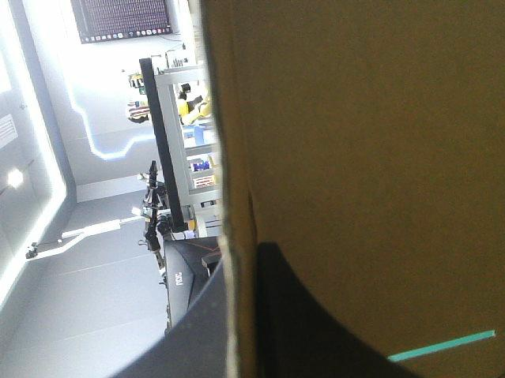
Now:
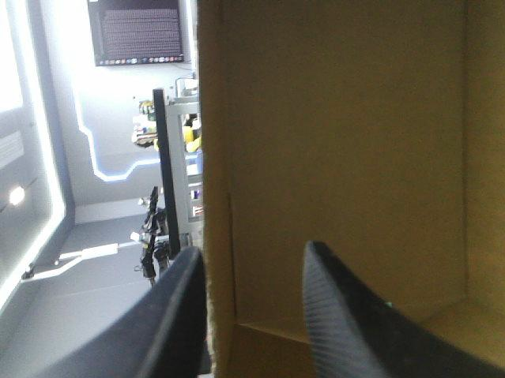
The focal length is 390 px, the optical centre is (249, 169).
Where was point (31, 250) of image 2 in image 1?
[34, 230]
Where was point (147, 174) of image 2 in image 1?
[144, 149]
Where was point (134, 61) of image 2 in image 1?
[121, 35]
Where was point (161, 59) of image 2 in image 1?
[148, 32]
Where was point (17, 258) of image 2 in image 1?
[21, 238]
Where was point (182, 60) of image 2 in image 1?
[170, 31]
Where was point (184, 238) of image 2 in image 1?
[186, 210]
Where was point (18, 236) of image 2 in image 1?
[21, 219]
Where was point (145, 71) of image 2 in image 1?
[132, 45]
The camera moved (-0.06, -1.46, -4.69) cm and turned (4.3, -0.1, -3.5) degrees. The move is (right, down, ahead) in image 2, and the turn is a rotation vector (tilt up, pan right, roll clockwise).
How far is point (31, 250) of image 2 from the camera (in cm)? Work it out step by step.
Match in image 1: (34, 230)
Lens distortion: small
Without the rotation = (34, 230) rotated by (-4.3, 0.1, 3.5) degrees = (28, 247)
Shift in x = 28 - 31 = -3 px, too small to triangulate
Depth by eye: about 439.1 cm
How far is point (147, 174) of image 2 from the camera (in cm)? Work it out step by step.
Match in image 1: (144, 149)
Lens distortion: small
Without the rotation = (144, 149) rotated by (-4.3, 0.1, 3.5) degrees = (145, 172)
Shift in x = 145 - 147 = -2 px, too small to triangulate
Depth by eye: about 544.1 cm
